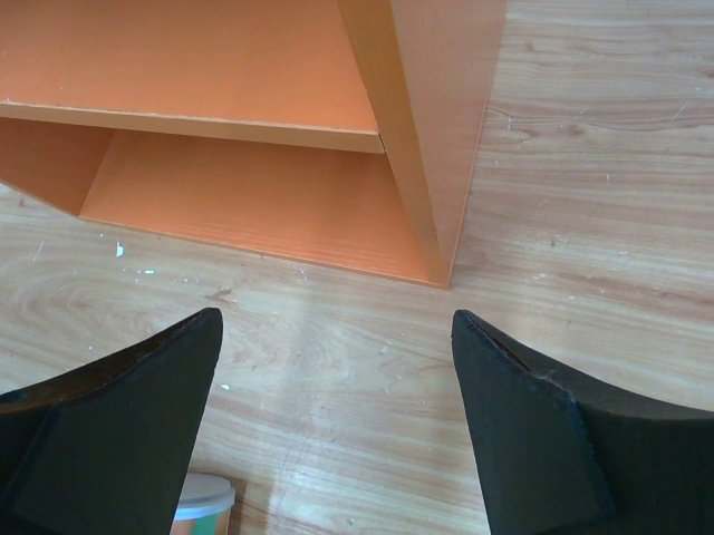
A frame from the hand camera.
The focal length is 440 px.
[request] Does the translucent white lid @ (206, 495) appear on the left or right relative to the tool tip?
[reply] left
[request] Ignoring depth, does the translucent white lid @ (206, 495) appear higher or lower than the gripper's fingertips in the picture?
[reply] lower
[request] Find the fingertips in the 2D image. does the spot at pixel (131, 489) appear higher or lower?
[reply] lower
